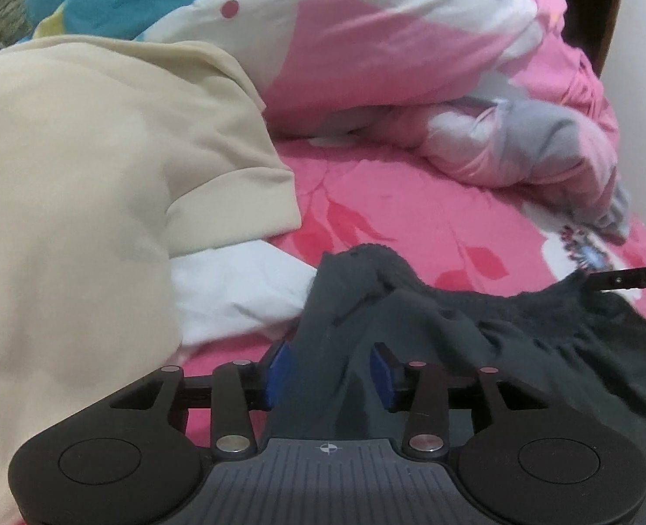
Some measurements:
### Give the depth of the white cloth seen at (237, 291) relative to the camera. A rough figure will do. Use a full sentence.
The white cloth seen at (237, 291) has a depth from the camera of 187 mm.

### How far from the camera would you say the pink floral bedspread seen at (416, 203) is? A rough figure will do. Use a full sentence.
The pink floral bedspread seen at (416, 203) lies at roughly 352 mm from the camera.

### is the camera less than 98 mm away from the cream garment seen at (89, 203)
no

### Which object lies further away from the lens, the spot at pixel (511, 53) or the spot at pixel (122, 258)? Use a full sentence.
Between the spot at pixel (511, 53) and the spot at pixel (122, 258), the greater distance from the camera belongs to the spot at pixel (511, 53).

